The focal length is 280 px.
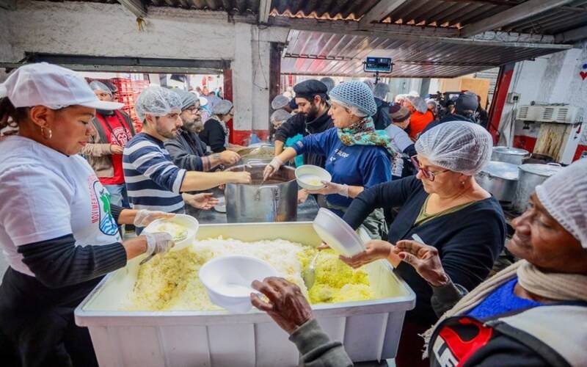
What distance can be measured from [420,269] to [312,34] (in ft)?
18.1

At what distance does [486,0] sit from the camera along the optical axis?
14.2 ft

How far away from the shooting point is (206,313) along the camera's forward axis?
3.43 ft

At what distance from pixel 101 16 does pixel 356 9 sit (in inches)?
178

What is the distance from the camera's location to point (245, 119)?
5.93 metres

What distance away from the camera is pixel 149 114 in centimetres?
208

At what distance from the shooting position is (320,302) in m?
1.42

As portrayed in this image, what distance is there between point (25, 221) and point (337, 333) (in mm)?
1263

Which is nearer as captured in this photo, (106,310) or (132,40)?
(106,310)

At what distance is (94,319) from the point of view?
3.39ft

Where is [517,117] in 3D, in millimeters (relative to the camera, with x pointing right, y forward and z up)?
(6216, 7754, 1841)

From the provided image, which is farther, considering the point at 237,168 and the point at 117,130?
the point at 117,130

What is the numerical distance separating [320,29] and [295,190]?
4.34 metres

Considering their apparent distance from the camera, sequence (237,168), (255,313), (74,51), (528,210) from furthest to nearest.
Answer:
(74,51) → (237,168) → (255,313) → (528,210)

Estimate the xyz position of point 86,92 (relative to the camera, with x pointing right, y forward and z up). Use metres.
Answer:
(-0.90, 1.22, 0.40)

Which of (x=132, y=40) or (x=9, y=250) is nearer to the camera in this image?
(x=9, y=250)

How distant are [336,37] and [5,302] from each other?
606 centimetres

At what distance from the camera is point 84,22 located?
16.1ft

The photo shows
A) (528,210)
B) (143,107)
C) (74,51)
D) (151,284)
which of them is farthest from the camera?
(74,51)

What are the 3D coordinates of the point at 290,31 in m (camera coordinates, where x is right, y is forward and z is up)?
(-0.05, 5.45, 2.97)

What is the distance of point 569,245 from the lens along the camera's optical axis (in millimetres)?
720

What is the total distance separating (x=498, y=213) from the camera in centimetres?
138

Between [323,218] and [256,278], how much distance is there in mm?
405
